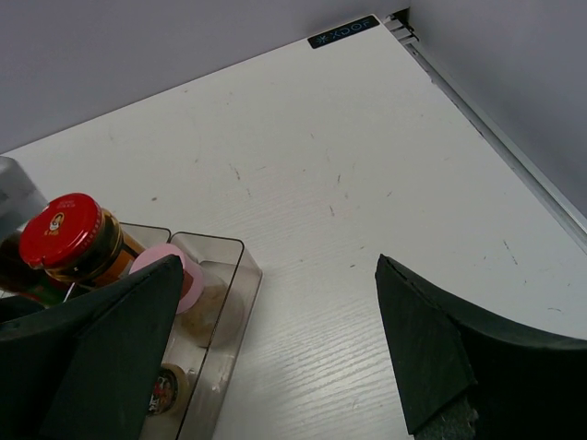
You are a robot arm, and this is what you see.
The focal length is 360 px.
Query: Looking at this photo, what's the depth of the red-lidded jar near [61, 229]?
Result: 26.9 centimeters.
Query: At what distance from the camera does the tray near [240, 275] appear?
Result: 31.8 centimeters.
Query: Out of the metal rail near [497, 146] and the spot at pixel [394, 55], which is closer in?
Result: The metal rail near [497, 146].
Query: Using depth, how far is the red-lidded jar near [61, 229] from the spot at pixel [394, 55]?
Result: 45.9 centimeters.
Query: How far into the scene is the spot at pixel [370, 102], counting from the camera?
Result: 46.5 centimeters.
